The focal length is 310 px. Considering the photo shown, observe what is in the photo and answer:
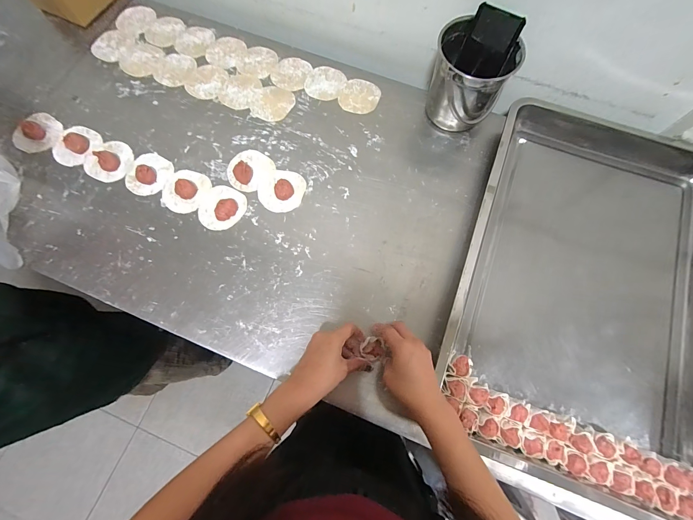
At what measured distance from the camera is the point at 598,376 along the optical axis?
0.487 meters

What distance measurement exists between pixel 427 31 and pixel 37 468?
1.803 metres

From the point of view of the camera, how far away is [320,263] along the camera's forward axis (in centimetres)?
52.7

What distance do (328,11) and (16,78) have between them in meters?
0.622

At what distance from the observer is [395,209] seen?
1.820ft

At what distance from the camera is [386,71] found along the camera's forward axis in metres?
0.635

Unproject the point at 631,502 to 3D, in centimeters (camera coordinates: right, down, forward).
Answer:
(37.4, 31.8, 41.3)

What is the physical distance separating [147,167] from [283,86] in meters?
0.299

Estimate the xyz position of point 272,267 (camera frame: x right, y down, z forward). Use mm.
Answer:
(-124, 13, 526)

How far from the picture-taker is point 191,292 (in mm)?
512

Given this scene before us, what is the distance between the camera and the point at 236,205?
1.792ft

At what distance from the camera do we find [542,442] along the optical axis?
424 millimetres

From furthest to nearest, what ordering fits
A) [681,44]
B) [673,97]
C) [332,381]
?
[673,97] > [681,44] > [332,381]

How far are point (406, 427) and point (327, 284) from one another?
0.240 meters

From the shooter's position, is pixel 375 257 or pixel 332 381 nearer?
pixel 332 381

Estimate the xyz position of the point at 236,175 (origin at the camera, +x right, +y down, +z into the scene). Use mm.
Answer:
(-196, -150, 560)

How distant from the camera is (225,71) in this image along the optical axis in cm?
63.7

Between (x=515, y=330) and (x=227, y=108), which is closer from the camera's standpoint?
(x=515, y=330)

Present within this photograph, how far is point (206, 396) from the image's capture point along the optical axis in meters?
1.209

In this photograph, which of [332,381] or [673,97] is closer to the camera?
[332,381]

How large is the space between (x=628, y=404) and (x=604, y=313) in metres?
0.135

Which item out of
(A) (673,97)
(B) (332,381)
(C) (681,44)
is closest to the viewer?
(B) (332,381)

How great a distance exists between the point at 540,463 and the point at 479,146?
52.2 centimetres
